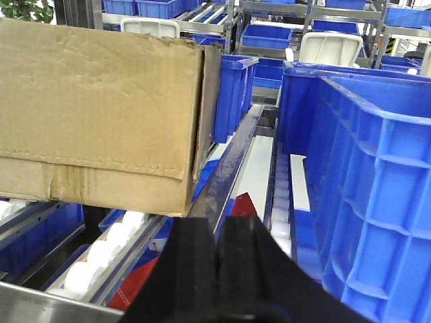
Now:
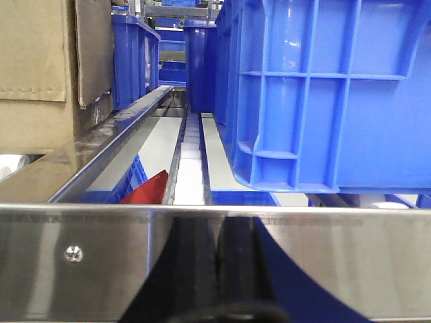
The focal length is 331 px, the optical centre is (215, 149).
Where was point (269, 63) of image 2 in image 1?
[373, 212]
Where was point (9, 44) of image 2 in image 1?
[147, 132]
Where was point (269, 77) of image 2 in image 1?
[371, 225]
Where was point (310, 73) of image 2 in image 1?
[413, 234]
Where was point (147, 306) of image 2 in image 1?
on the gripper
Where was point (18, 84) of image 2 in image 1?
[149, 162]
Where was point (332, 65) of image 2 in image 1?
out of view
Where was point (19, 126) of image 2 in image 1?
[144, 193]
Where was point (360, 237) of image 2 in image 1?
out of view
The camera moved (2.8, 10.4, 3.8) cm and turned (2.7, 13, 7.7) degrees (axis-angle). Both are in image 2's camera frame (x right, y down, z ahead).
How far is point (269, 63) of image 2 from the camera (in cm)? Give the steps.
Same point in image 1: (373, 212)
Lens distortion: small
Corrected for the turn = (373, 212) rotated by (-2.7, -13, -7.7) degrees = (297, 207)
Shift in y = 207 − 63 = 144 px
Pixels from centre = 207 − 149 = 58 px
Depth = (focal length × move down − pixels from centre × move ahead) ÷ shift = (331 × 10.4 − 58 × 3.8) ÷ 144 = (3442.4 − 220.4) ÷ 144 = 3222 ÷ 144 = 22.4 cm
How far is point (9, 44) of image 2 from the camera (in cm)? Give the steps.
Same point in image 1: (147, 132)
Lens distortion: small
Corrected for the turn = (147, 132) rotated by (-2.7, -13, -7.7) degrees = (63, 162)
Shift in y = 162 − 44 = 118 px
Pixels from centre = 162 − 149 = 13 px
Depth = (focal length × move down − pixels from centre × move ahead) ÷ shift = (331 × 10.4 − 13 × 3.8) ÷ 118 = (3442.4 − 49.4) ÷ 118 = 3393 ÷ 118 = 28.8 cm
